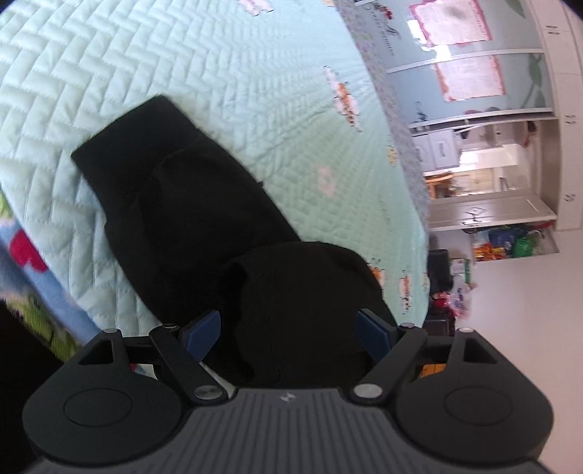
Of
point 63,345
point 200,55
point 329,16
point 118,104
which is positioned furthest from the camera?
point 329,16

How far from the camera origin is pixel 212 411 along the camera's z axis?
0.052 meters

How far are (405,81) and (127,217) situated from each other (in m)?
2.551

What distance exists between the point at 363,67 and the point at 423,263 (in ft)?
2.659

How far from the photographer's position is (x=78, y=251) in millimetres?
115

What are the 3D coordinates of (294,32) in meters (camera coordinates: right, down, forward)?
(0.013, -0.367, 0.355)

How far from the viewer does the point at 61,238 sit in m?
0.106

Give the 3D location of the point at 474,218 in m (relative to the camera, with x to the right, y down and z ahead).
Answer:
(2.000, -0.318, 2.401)

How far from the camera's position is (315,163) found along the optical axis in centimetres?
34.8

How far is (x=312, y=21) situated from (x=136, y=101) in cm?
50.0

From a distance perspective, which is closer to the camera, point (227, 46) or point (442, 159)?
point (227, 46)

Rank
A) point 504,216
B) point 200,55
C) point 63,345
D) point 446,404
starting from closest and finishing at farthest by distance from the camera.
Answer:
point 446,404 < point 63,345 < point 200,55 < point 504,216

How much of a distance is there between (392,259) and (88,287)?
0.642 metres

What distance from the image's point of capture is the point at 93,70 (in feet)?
0.374

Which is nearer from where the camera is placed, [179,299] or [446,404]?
[446,404]

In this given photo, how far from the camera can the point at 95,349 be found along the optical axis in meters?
0.072

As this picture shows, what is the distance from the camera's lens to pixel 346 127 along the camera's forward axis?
0.474 meters

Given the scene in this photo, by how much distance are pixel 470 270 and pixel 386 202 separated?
7.455 ft

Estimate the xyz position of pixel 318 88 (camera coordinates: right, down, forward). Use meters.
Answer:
(0.052, -0.266, 0.393)

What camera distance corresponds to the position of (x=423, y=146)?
2202 mm

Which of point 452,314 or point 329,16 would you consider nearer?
point 329,16

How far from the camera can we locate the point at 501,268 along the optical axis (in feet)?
6.810

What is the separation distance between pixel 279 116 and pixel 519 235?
306.2cm
